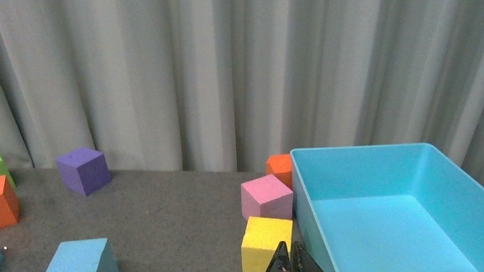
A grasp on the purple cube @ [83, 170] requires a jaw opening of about 8 cm.
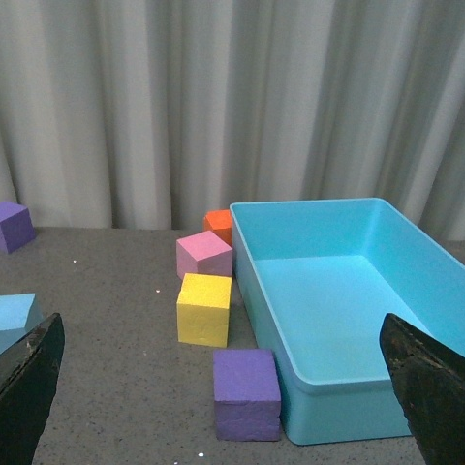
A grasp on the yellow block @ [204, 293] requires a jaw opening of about 6 cm.
